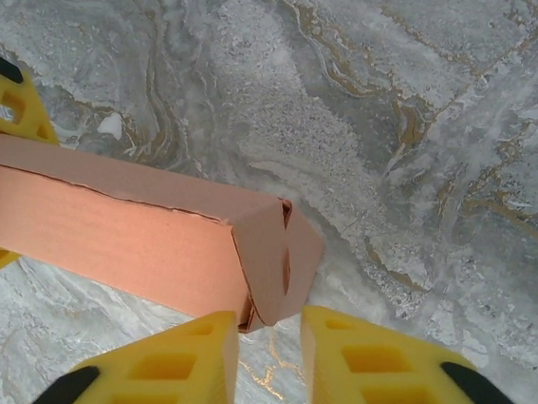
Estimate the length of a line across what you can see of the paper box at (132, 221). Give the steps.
Physical size ≈ 4.0 cm
Opposite edges: (113, 286), (149, 167)
Size in the image = √((149 − 113)² + (286 − 167)²) = 124 px
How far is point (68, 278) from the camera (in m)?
0.241
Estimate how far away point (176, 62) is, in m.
0.262
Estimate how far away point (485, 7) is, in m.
0.215
